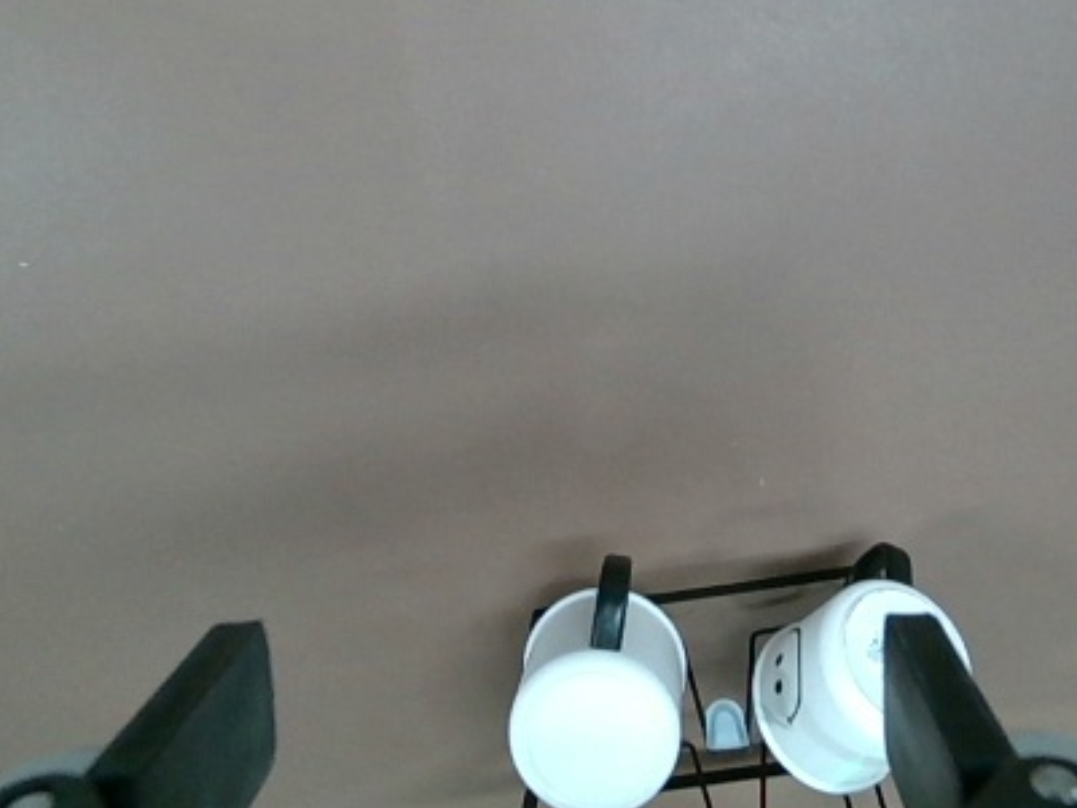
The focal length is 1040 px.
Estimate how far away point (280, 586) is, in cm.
66.9
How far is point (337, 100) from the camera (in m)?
0.624
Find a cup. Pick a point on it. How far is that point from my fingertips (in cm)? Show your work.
Where the fingertips would meet: pixel (580, 634), depth ~ 16.4 cm
Cup: pixel (597, 710), depth ~ 52.0 cm
Ahead = object depth - fingertip depth = 52.0 - 16.4 = 35.6 cm
Right of the fingertips ~ -1.5 cm
Down from the fingertips ~ 16.8 cm
Straight-line distance = sqrt(ahead**2 + right**2 + down**2) = sqrt(35.6**2 + (-1.5)**2 + 16.8**2) = 39.4 cm
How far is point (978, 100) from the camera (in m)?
0.623
